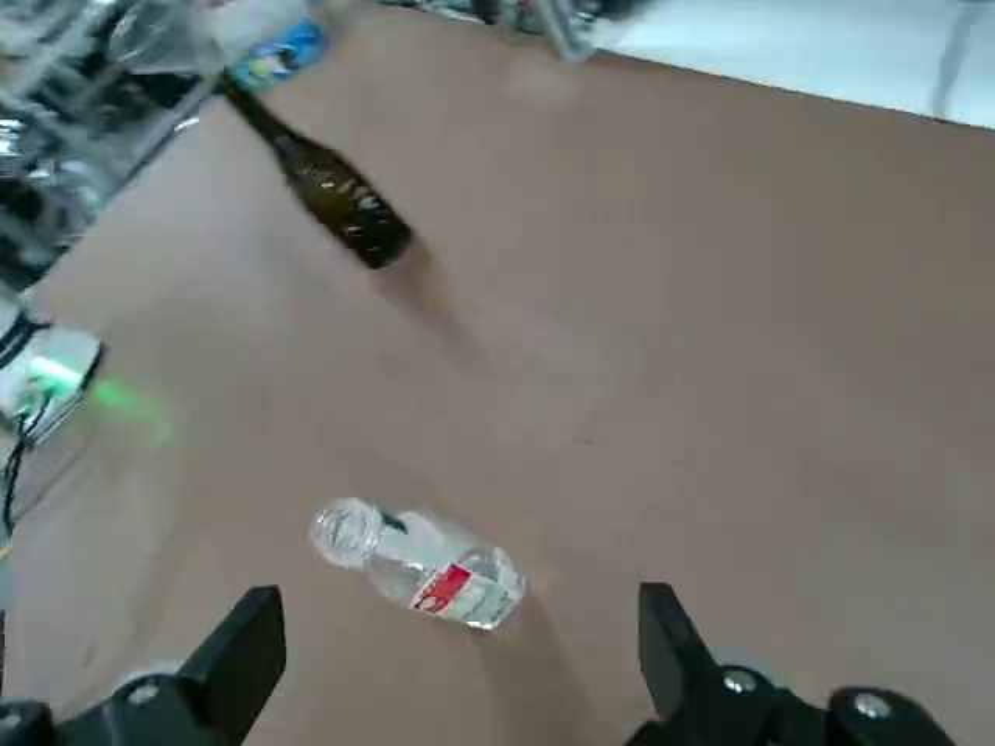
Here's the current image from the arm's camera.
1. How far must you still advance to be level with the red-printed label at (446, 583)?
256 millimeters.
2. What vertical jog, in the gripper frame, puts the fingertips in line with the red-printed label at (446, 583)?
123 millimeters down.
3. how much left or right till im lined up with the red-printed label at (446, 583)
29 millimeters to the left.
